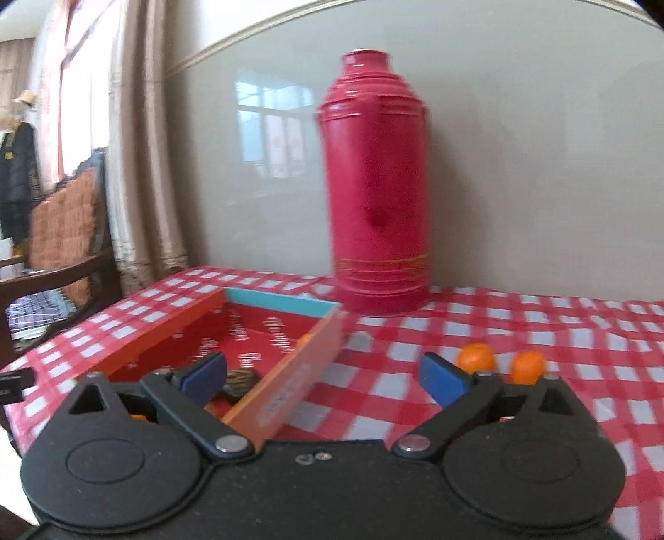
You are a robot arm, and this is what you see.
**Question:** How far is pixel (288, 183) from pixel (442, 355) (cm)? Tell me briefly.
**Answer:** Around 42.9 centimeters.

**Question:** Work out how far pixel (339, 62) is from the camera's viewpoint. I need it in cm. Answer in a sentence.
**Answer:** The camera is 45.0 centimeters from pixel (339, 62).

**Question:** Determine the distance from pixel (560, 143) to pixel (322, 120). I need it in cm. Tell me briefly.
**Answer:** Roughly 36.9 centimeters.

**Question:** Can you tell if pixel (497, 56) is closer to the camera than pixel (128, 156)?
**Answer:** yes

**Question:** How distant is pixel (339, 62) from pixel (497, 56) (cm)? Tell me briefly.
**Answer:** About 27.6 centimeters, straight-line.

